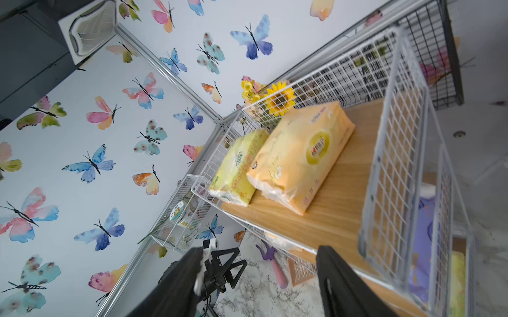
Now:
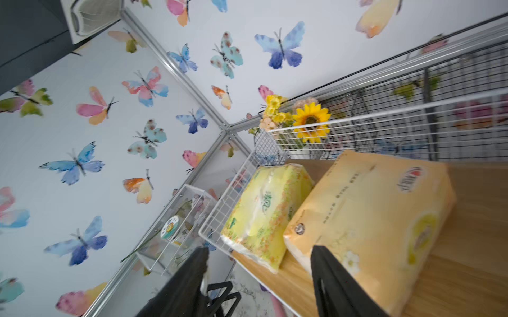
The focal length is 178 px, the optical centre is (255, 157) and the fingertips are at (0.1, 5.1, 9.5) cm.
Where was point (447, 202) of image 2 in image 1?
[342, 126]
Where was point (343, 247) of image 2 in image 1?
[275, 165]
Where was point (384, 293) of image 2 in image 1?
[290, 181]
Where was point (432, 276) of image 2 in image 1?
[334, 175]
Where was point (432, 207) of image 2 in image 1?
[324, 127]
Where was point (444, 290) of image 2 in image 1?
[338, 181]
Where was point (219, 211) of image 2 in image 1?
[206, 174]
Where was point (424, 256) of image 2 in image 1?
[327, 162]
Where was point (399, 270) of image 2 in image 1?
[302, 166]
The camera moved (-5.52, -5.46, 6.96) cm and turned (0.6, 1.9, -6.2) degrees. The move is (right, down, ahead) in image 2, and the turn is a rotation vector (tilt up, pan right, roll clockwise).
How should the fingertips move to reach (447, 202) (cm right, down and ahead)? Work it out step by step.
Same point in image 1: (342, 126)
Lens distortion: small
With the camera's turn undone = (342, 126) rotated by (-0.6, -1.9, 6.2) degrees = (337, 137)
Shift in x = 337 - 447 = -110 px
Pixels from centre = 337 - 255 = 82 px
Depth = (focal length · move right - pixels from centre · move ahead) / shift = (178 · (-5.52) - 82 · 6.96) / (-110) = (-982.56 - 570.72) / (-110) = -1553.28 / (-110) = 14.1 cm
Right of the camera ≈ 15.3 cm
Down from the camera ≈ 3.3 cm
Offset = (right, down, depth) - fingertips = (15.3, 3.3, 14.1) - (0.1, 5.1, 9.5) = (15.2, -1.8, 4.6) cm
Between the fingers? no
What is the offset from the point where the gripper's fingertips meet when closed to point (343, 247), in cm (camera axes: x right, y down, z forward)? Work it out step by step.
Same point in image 1: (275, 165)
Lens distortion: small
With the camera's turn undone = (275, 165) rotated by (-0.6, -1.9, 6.2) degrees = (268, 169)
Shift in y = 169 - 247 = -78 px
Pixels from centre = 169 - 157 = 12 px
Depth = (focal length · move down - pixels from centre · move ahead) / shift = (178 · (-5.46) - 12 · 6.96) / (-78) = (-971.88 - 83.52) / (-78) = -1055.4 / (-78) = 13.5 cm
Right of the camera ≈ 6.7 cm
Down from the camera ≈ 6.4 cm
Offset = (right, down, depth) - fingertips = (6.7, 6.4, 13.5) - (0.1, 5.1, 9.5) = (6.6, 1.3, 4.0) cm
Between the fingers? no
